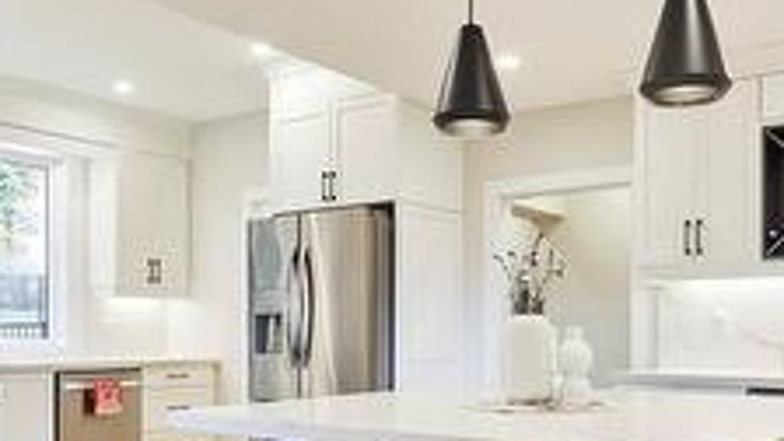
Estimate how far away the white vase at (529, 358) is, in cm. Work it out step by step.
Edges: (529, 313), (529, 404)
Real size: about 23.0 cm
Size in the image = 404 - 313 = 91 px
Focal length: about 860 px
Distance from the camera = focal length * real size / size in the image = 860 * 23.0 / 91 = 217.4 cm
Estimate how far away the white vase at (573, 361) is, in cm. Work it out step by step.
Edges: (575, 326), (575, 406)
Real size: about 20.8 cm
Size in the image = 406 - 326 = 80 px
Distance from the camera = focal length * real size / size in the image = 860 * 20.8 / 80 = 223.6 cm
